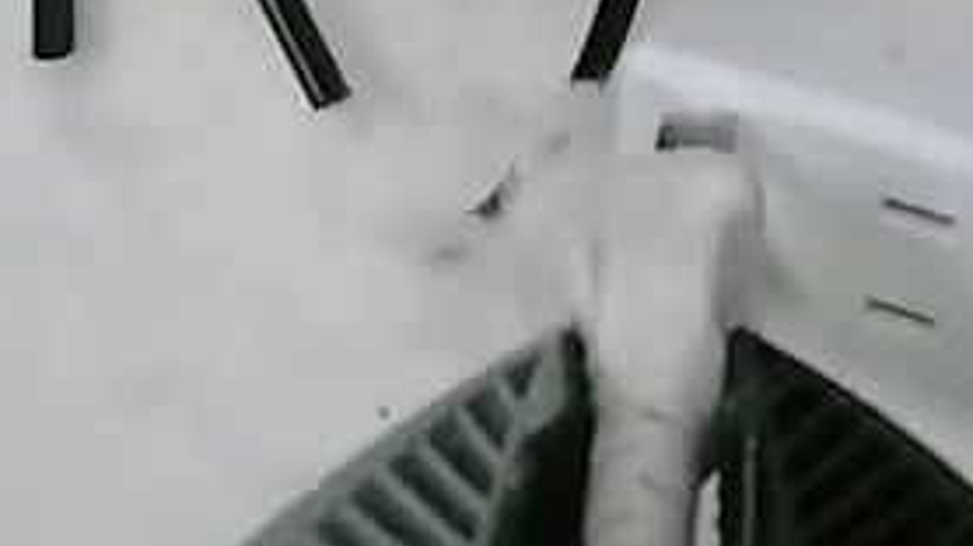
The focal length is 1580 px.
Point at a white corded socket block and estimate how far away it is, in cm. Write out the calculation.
Pixel: (964, 229)
Edges: (869, 376), (946, 24)
Apparent size = sqrt((946 - 869)^2 + (376 - 24)^2) = 360 px
Physical size: about 3.8 cm
Distance from the camera = focal length * physical size / apparent size = 1580 * 3.8 / 360 = 16.7 cm
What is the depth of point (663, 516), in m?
0.116
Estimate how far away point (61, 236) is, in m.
0.216
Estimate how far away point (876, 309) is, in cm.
16.1
